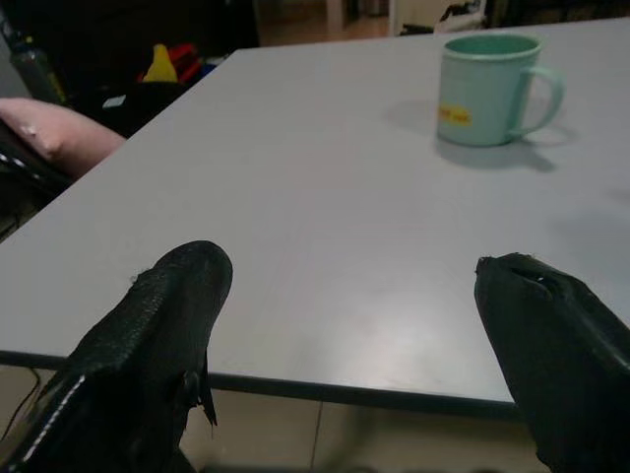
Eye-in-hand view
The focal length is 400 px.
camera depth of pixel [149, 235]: 31 centimetres
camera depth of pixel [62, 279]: 28 centimetres
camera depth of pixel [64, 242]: 32 centimetres
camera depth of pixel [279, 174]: 36 centimetres
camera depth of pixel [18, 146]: 60 centimetres
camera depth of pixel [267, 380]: 20 centimetres
